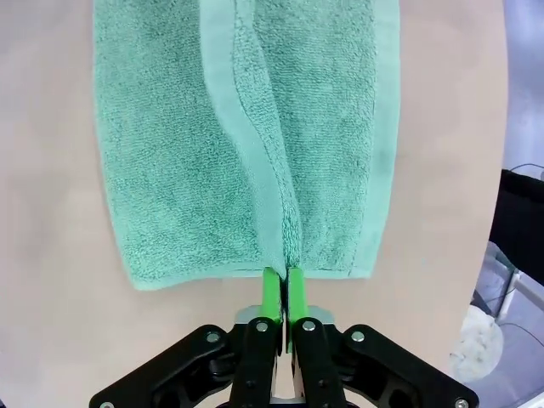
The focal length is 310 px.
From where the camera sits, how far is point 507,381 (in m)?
1.671

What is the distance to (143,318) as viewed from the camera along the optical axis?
8.45 inches

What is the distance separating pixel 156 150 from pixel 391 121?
148 millimetres

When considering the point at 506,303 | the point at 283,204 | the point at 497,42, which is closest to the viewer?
the point at 283,204

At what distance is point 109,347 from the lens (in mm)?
223

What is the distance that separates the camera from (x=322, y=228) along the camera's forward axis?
0.197m

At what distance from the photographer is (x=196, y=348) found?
0.093 m

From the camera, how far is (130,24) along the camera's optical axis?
150 mm

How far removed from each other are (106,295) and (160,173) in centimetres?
10.9

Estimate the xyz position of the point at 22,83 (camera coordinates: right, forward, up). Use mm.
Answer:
(-181, 154, 93)

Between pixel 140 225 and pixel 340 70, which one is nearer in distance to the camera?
pixel 340 70

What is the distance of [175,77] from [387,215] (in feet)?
0.532

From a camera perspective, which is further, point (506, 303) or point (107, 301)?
point (506, 303)

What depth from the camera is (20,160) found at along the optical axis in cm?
17.1

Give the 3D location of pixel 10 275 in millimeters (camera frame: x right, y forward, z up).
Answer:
(-234, 198, -57)

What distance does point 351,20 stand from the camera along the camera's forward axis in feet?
0.519

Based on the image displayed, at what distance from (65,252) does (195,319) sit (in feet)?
0.370

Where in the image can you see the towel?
(256, 137)
